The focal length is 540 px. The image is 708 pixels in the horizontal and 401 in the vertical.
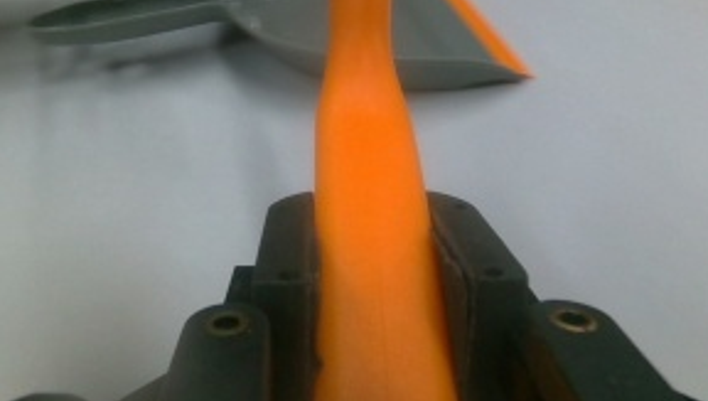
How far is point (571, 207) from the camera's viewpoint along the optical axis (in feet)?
0.753

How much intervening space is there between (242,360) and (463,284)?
0.034 m

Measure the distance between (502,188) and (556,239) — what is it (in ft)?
0.108

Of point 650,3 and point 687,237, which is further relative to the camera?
point 650,3

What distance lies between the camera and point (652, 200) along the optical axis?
0.231 metres

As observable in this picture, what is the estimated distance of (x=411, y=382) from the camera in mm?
76

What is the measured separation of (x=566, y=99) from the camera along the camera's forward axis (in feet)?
0.907

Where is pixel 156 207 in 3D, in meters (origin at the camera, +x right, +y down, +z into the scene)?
(-0.089, 0.003, 0.235)

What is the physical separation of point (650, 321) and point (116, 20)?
0.279 meters

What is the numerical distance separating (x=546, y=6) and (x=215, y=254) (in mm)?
255

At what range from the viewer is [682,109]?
268 mm

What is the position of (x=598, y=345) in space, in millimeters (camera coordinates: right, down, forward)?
(29, 17, 65)

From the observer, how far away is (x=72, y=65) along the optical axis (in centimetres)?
31.2

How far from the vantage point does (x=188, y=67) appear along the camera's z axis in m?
0.307

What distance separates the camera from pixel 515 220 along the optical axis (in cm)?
22.6

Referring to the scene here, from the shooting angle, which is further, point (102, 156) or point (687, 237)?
point (102, 156)

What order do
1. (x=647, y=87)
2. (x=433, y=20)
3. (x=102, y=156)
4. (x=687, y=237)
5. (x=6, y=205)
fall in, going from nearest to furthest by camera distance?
(x=687, y=237)
(x=6, y=205)
(x=102, y=156)
(x=647, y=87)
(x=433, y=20)

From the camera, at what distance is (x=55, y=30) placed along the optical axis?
268 mm

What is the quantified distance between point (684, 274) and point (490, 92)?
12.5 centimetres

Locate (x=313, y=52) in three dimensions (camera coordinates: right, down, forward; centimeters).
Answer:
(-2.0, -7.3, 26.5)

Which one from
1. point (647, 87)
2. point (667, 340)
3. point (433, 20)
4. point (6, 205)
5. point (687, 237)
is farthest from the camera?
point (433, 20)

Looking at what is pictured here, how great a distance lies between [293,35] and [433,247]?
0.854 ft

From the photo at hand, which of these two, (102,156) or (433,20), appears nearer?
(102,156)
